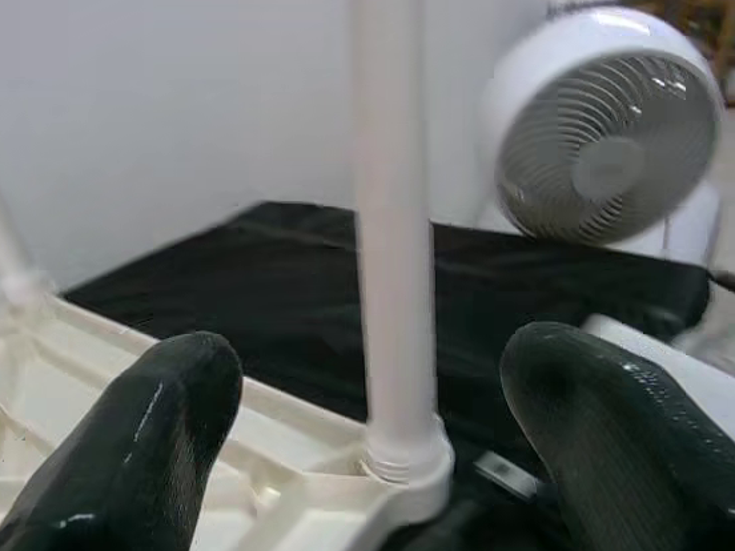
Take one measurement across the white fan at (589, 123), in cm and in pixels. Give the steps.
Actual size ≈ 24.0 cm
Edges: (482, 105), (717, 145)
Size in the image = sqrt((717 - 482)^2 + (145 - 105)^2) = 238 px
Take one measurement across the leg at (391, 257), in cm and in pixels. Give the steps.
Actual size ≈ 3.2 cm
Edges: (359, 258), (432, 256)
Size in the image = sqrt((432 - 359)^2 + (258 - 256)^2) = 73 px
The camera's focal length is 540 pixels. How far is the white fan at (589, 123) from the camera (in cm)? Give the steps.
Distance = focal length * actual size / size in the image = 540 * 24.0 / 238 = 54.5 cm
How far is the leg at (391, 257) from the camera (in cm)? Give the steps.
Distance = focal length * actual size / size in the image = 540 * 3.2 / 73 = 23.7 cm
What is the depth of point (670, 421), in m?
0.065
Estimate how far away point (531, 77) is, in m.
0.545
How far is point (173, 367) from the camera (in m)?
0.078
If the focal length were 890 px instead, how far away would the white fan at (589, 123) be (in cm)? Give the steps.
Distance = focal length * actual size / size in the image = 890 * 24.0 / 238 = 89.7 cm
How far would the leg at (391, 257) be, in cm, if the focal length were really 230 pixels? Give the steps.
Distance = focal length * actual size / size in the image = 230 * 3.2 / 73 = 10.1 cm
